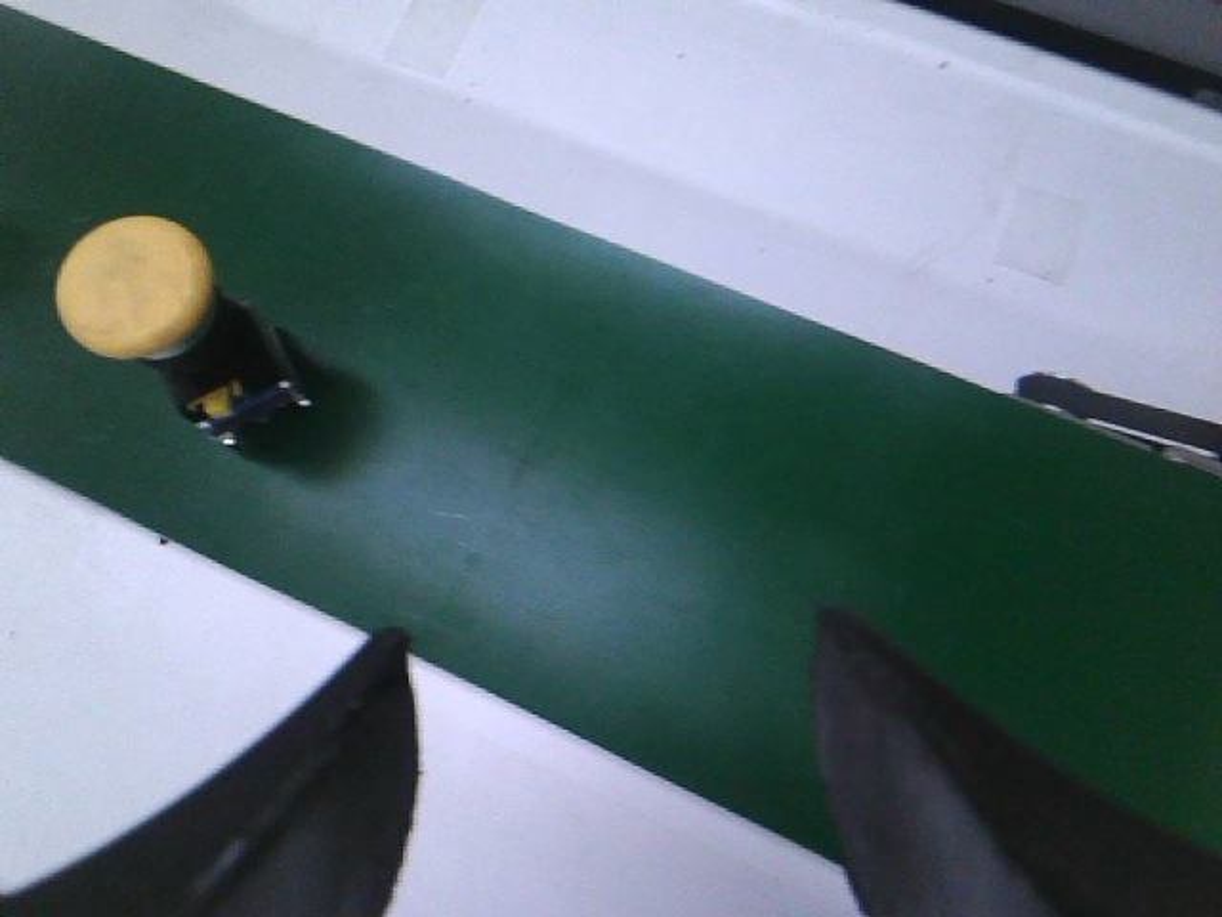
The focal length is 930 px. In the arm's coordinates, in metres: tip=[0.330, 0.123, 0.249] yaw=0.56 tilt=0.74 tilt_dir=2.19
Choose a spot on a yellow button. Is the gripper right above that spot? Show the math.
Yellow button: pixel (134, 287)
Where the gripper would land: (654, 759)
Gap right in the picture ≈ -0.119 m
Gap up in the picture ≈ 0.110 m
Picture right, in the arm's axes = (cos(yaw), sin(yaw)) = (cos(0.56), sin(0.56)) = (0.847, 0.531)
Picture up, in the arm's axes = (-sin(yaw), cos(yaw)) = (-0.531, 0.847)
Move = gap right * picture right + gap up * picture up = -0.119 * (0.847, 0.531) + 0.110 * (-0.531, 0.847) = (-0.159, 0.030) m
New position = tip + move = (0.330, 0.123) + (-0.159, 0.030) = (0.171, 0.153) m
Distance to move = sqrt((-0.159)^2 + 0.030^2) = 0.162 m
Lined up (within 0.02 m)? 0.162 >= 0.02, so no
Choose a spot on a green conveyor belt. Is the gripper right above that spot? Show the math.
Green conveyor belt: pixel (579, 463)
Where the gripper would land: (654, 759)
Gap right in the picture ≈ -0.019 m
Gap up in the picture ≈ 0.089 m
Picture right, in the arm's axes = (cos(yaw), sin(yaw)) = (cos(0.56), sin(0.56)) = (0.847, 0.531)
Picture up, in the arm's axes = (-sin(yaw), cos(yaw)) = (-0.531, 0.847)
Move = gap right * picture right + gap up * picture up = -0.019 * (0.847, 0.531) + 0.089 * (-0.531, 0.847) = (-0.063, 0.065) m
New position = tip + move = (0.330, 0.123) + (-0.063, 0.065) = (0.267, 0.188) m
Distance to move = sqrt((-0.063)^2 + 0.065^2) = 0.091 m
Lined up (within 0.02 m)? 0.091 >= 0.02, so no
